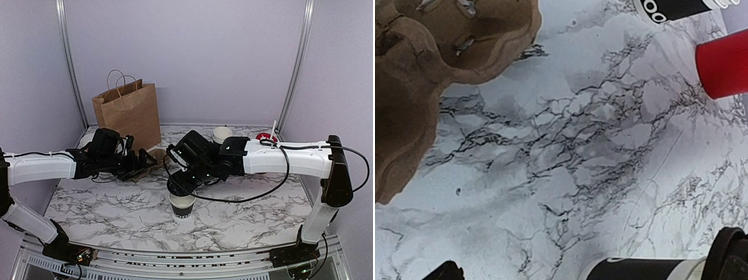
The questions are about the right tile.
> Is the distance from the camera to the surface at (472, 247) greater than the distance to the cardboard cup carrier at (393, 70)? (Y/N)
Y.
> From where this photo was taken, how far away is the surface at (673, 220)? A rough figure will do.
37 cm.
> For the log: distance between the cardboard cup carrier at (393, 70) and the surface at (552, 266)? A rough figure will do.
19 cm.
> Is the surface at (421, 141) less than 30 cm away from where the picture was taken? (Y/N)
Y.
